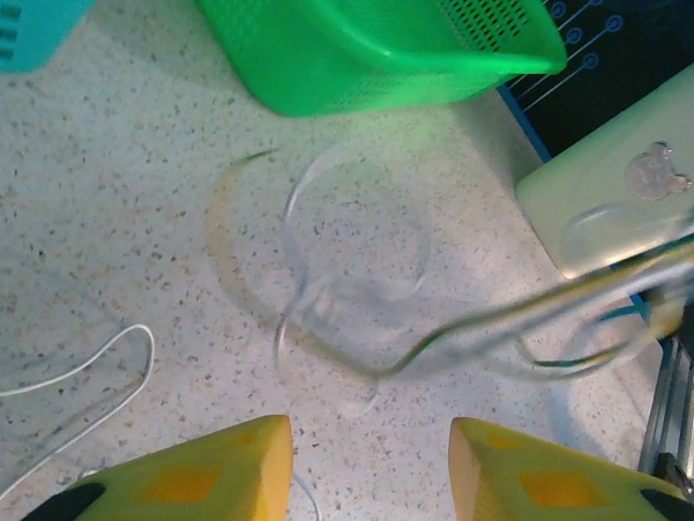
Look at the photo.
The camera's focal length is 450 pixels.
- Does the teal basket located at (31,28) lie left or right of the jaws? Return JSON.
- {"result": "left"}
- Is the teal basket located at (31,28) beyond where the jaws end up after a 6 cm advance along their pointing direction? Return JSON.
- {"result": true}
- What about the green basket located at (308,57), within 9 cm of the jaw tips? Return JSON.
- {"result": false}
